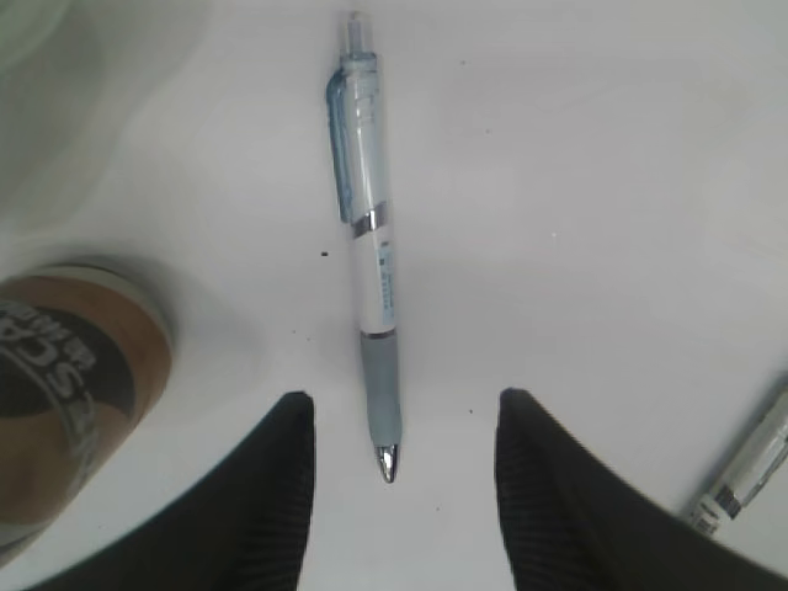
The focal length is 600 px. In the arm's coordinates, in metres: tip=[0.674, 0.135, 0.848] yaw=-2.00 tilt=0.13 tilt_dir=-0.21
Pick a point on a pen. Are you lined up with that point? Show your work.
Pen: at (756, 461)
Going straight down, the gripper lands at: (409, 312)
Gap right in the image: about 0.116 m
Gap up in the image: about -0.048 m
Image right, in the arm's axes = (cos(yaw), sin(yaw)) = (cos(-2.00), sin(-2.00)) = (-0.416, -0.909)
Image up, in the arm's axes = (-sin(yaw), cos(yaw)) = (0.909, -0.416)
Move = gap right * image right + gap up * image up = 0.116 * (-0.416, -0.909) + (-0.048) * (0.909, -0.416) = (-0.092, -0.085) m
Goal = tip + move = (0.674, 0.135) + (-0.092, -0.085) = (0.582, 0.050) m
Length of the move = sqrt((-0.092)^2 + (-0.085)^2) = 0.125 m
Lined up (within 0.02 m)? 0.125 >= 0.02, so no
